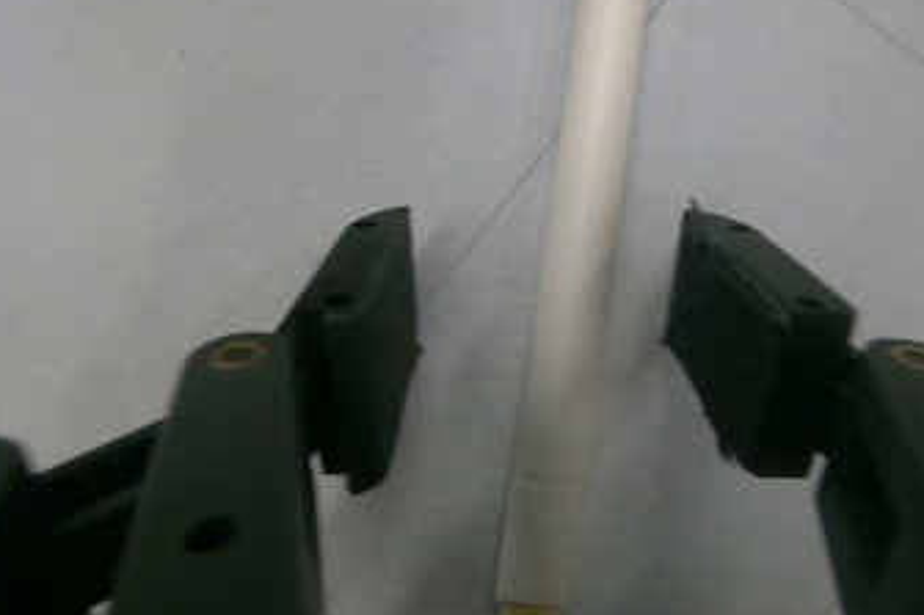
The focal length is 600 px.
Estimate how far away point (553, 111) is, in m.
0.109
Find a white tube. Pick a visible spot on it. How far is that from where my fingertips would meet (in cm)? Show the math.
Where the fingertips would meet: at (531, 288), depth ≈ 10.8 cm
White tube: at (555, 423), depth ≈ 10.0 cm
Ahead = object depth − fingertip depth = 10.0 − 10.8 = -0.8 cm
Right of the fingertips ≈ 0.4 cm
Down from the fingertips ≈ 2.3 cm
Total distance = √(ahead² + right² + down²) = √((-0.8)² + 0.4² + 2.3²) = 2.5 cm
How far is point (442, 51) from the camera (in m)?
0.110
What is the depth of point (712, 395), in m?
0.085
